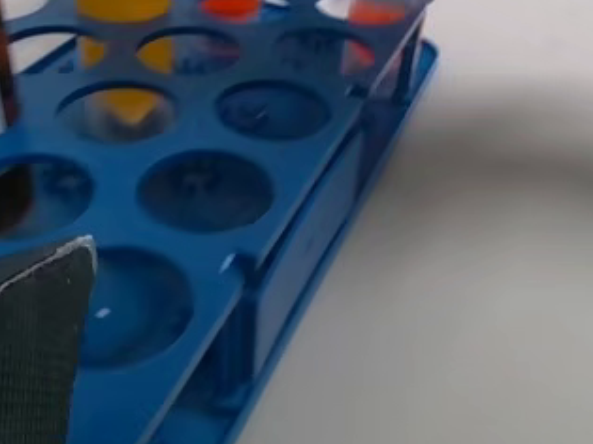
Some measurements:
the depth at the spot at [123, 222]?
Around 14.6 cm

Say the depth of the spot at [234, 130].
Around 18.3 cm

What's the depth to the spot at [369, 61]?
Around 20.9 cm

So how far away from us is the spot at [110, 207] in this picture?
Around 15.0 cm

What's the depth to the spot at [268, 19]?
Around 22.1 cm

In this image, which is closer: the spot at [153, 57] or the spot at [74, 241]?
The spot at [74, 241]

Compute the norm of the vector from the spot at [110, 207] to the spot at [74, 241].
Around 5.4 cm

